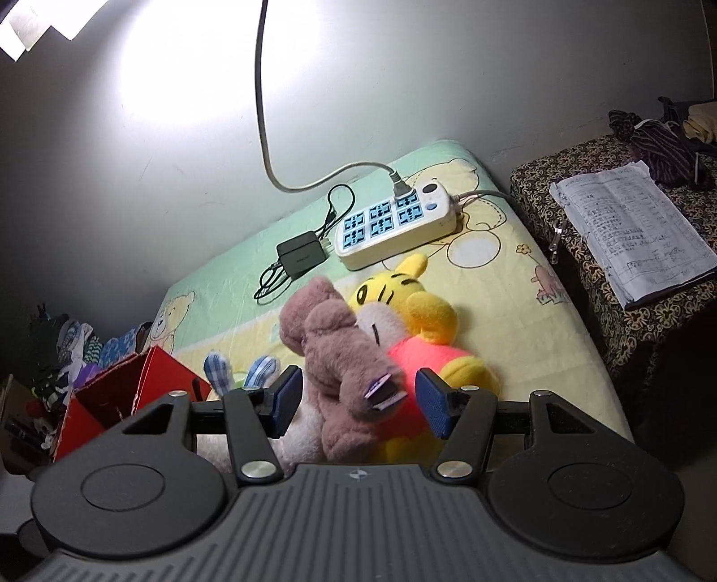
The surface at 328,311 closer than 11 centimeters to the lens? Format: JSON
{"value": false}
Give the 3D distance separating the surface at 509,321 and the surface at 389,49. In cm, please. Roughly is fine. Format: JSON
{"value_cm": 48}
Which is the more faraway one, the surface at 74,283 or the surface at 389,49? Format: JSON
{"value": "surface at 74,283"}
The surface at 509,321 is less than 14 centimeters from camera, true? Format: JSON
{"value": false}
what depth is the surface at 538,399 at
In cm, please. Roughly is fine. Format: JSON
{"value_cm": 8}
